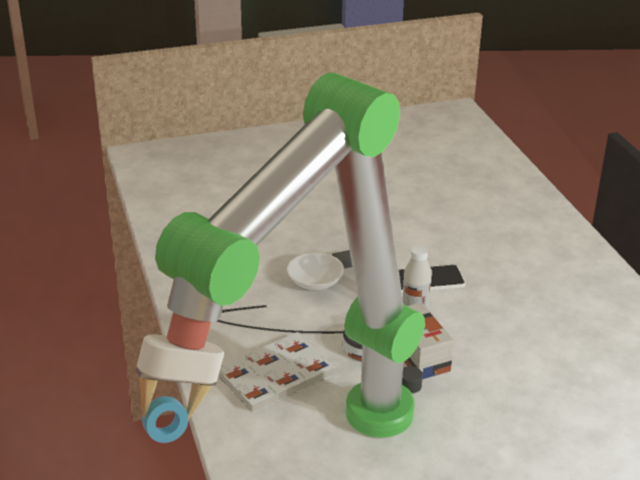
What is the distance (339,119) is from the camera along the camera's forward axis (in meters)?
1.393

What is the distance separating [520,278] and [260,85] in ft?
2.740

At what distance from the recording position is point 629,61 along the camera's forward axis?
510.6 cm

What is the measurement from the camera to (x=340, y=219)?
7.654 ft

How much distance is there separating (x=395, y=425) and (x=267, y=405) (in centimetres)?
22.4

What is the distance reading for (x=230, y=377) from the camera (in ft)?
6.165

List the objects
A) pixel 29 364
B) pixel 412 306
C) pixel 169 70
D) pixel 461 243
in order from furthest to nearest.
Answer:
pixel 29 364, pixel 169 70, pixel 461 243, pixel 412 306

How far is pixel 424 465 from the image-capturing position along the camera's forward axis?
1.736 meters

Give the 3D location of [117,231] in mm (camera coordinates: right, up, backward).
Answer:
(-501, 21, -2721)

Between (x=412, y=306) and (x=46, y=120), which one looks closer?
(x=412, y=306)

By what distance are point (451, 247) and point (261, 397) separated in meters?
0.604

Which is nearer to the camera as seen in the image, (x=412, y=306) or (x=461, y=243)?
(x=412, y=306)

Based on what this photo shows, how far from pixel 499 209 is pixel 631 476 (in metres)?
0.791

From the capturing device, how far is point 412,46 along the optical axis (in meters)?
2.690

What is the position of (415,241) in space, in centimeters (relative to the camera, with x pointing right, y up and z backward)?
(19.7, -0.3, -226.6)

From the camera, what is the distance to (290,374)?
74.29 inches

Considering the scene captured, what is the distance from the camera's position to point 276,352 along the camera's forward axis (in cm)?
193.6
